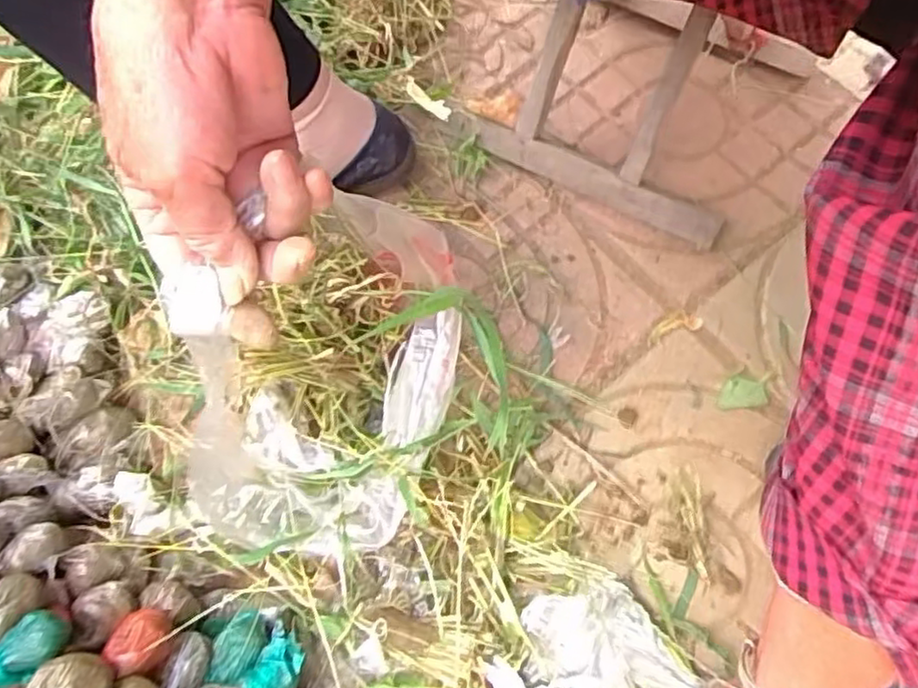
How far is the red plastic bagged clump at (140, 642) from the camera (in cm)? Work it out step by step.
Opposite edges: (101, 651), (168, 650)
Real span ≈ 4.5 cm
Apparent span = √((168 - 101)² + (651 - 650)²) = 67 px
Focal length ≈ 690 px
Distance from the camera = focal length · real span / apparent span = 690 · 4.5 / 67 = 46.3 cm
